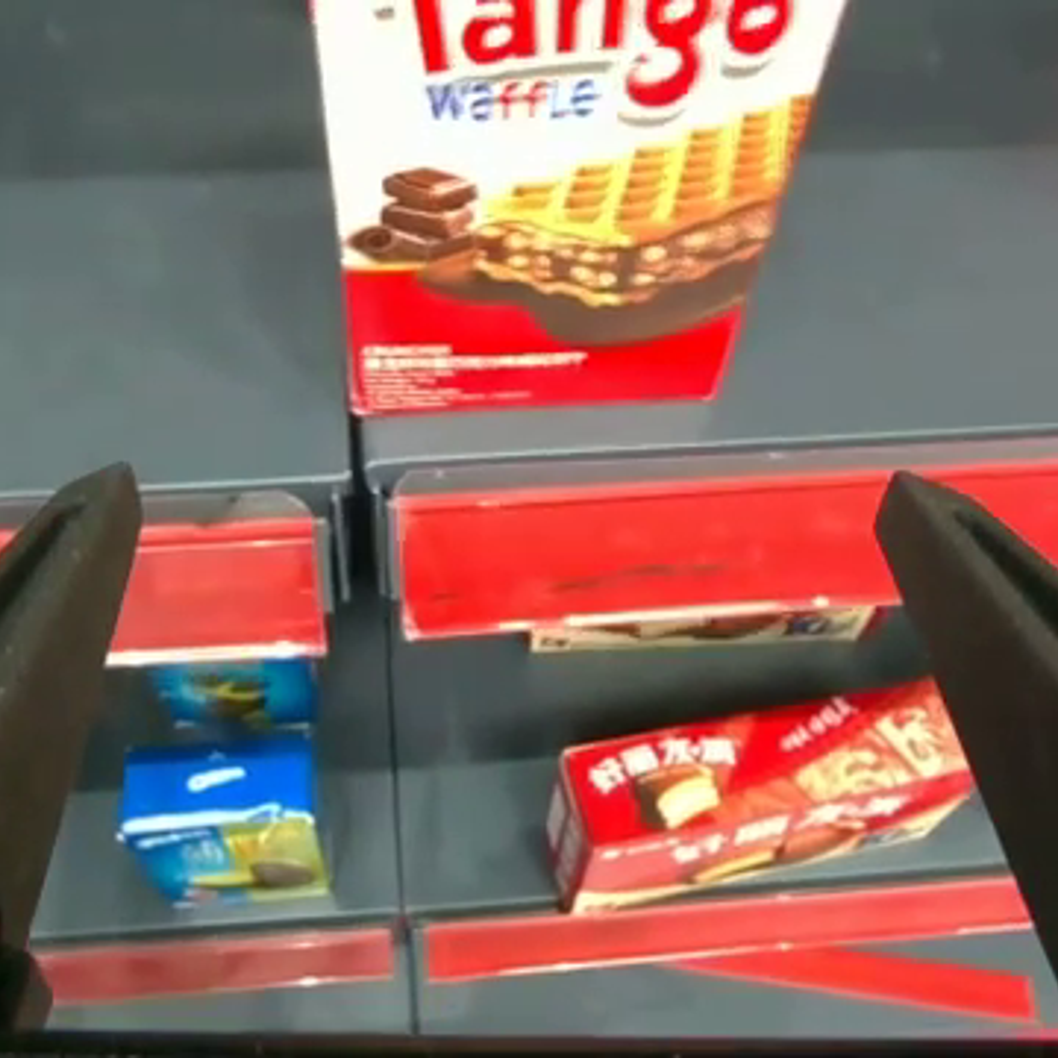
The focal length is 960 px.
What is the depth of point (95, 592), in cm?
10.5
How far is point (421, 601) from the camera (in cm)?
24.8
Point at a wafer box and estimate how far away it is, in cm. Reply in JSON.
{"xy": [556, 192], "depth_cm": 19.8}
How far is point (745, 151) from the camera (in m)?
0.195
